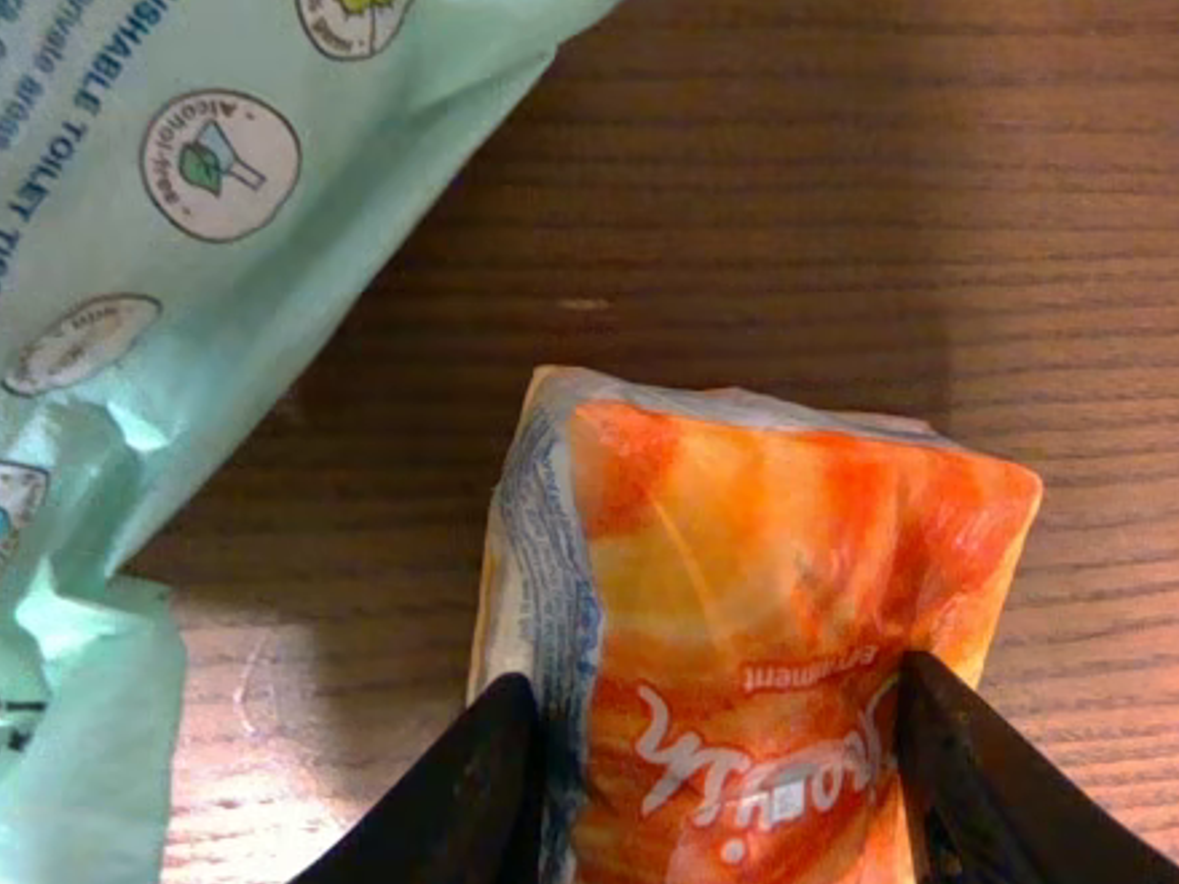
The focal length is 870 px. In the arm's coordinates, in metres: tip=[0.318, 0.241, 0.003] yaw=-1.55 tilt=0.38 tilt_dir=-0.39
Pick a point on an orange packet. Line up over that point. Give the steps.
Orange packet: at (743, 542)
Spot straight below the gripper: (695, 746)
Error right in the image ~ 0.002 m
Error up in the image ~ 0.026 m
Image right, in the arm's axes = (cos(yaw), sin(yaw)) = (cos(-1.55), sin(-1.55)) = (0.021, -1.000)
Image up, in the arm's axes = (-sin(yaw), cos(yaw)) = (1.000, 0.021)
Move = error right * image right + error up * image up = 0.002 * (0.021, -1.000) + 0.026 * (1.000, 0.021) = (0.026, -0.001) m
Target = tip + move = (0.318, 0.241) + (0.026, -0.001) = (0.344, 0.240) m
Distance to move = sqrt(0.026**2 + (-0.001)**2) = 0.026 m
Lined up before moving (within 0.02 m)? 0.026 >= 0.02, so no
